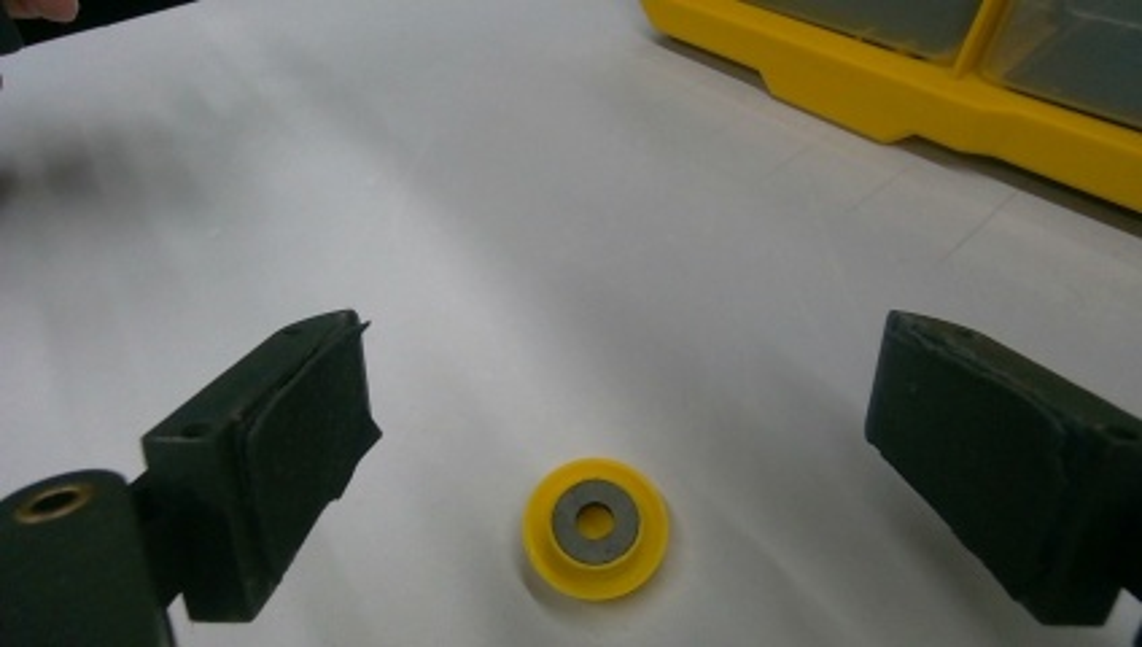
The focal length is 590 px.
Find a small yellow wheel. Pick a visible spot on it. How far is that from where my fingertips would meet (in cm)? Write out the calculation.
Where the fingertips would meet: pixel (616, 357), depth ≈ 11.2 cm
Small yellow wheel: pixel (596, 521), depth ≈ 12.2 cm
Ahead = object depth - fingertip depth = 12.2 - 11.2 = 1.0 cm
Right of the fingertips ≈ -0.3 cm
Down from the fingertips ≈ 3.5 cm
Distance = √(ahead² + right² + down²) = √(1.0² + (-0.3)² + 3.5²) = 3.7 cm
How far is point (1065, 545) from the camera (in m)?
0.066
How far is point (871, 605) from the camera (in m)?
0.112
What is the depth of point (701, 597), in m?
0.114
